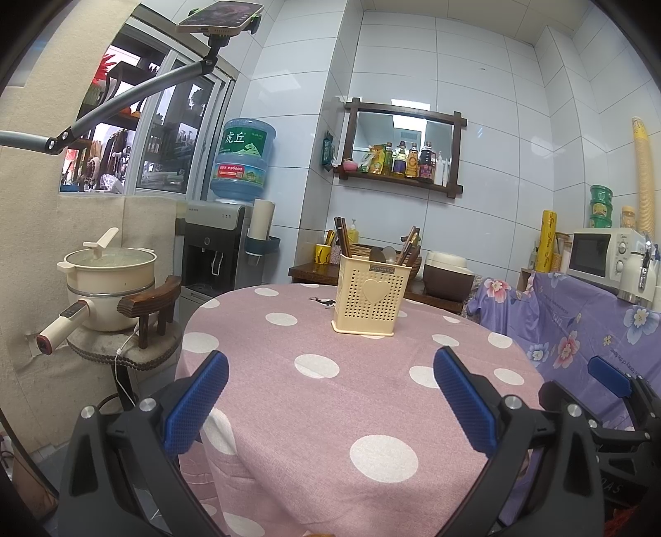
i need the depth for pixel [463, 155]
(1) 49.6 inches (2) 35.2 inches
1
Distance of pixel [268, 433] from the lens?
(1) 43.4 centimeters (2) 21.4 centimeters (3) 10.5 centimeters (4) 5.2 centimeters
2
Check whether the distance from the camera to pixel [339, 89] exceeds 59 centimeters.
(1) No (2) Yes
2
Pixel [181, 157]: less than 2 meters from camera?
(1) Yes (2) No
1
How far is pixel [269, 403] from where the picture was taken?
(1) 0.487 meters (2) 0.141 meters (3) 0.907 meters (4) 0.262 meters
4
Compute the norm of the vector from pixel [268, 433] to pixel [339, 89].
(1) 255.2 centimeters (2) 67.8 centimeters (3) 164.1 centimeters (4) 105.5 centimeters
3
